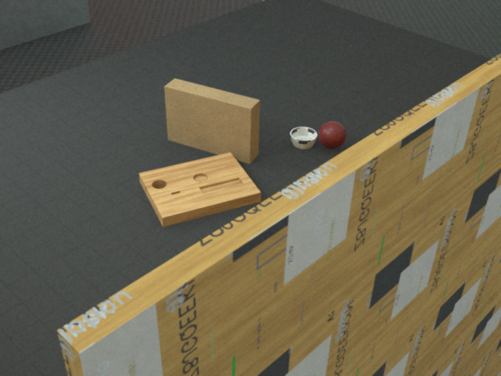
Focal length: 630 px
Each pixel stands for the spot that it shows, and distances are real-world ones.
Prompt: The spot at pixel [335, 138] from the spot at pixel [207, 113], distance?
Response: 26.3 cm.

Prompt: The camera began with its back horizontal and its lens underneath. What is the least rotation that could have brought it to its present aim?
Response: 53°.

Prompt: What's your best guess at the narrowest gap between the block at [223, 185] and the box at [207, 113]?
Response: 0.7 cm.

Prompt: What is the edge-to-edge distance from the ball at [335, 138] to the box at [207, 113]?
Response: 12.9 cm.

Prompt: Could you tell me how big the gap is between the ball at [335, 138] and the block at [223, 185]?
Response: 18.7 cm.

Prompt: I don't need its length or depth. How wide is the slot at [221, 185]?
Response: 2.1 cm.

